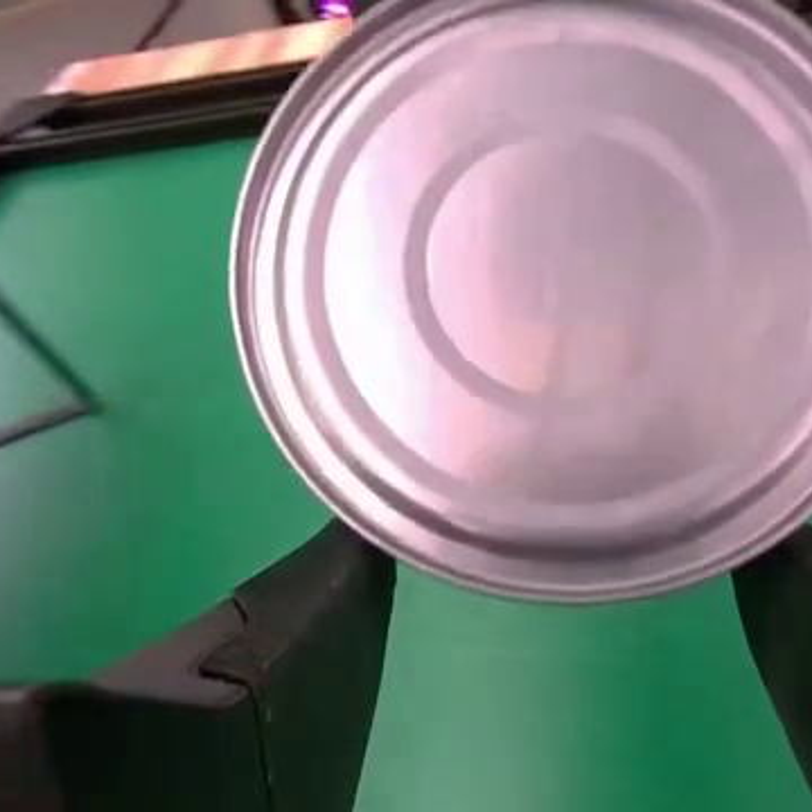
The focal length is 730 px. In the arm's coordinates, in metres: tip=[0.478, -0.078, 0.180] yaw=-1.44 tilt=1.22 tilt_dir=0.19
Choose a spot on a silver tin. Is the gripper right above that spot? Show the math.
Silver tin: pixel (580, 251)
Spot straight below the gripper: (561, 540)
Offset right in the picture ≈ 0.008 m
Offset up in the picture ≈ 0.012 m
Picture right, in the arm's axes = (cos(yaw), sin(yaw)) = (cos(-1.44), sin(-1.44)) = (0.130, -0.991)
Picture up, in the arm's axes = (-sin(yaw), cos(yaw)) = (0.991, 0.130)
Move = offset right × picture right + offset up × picture up = 0.008 × (0.130, -0.991) + 0.012 × (0.991, 0.130) = (0.013, -0.006) m
New position = tip + move = (0.478, -0.078) + (0.013, -0.006) = (0.491, -0.084) m
Length of the move = √(0.013² + (-0.006)²) = 0.014 m
Lined up (within 0.02 m)? 0.014 < 0.02, so yes
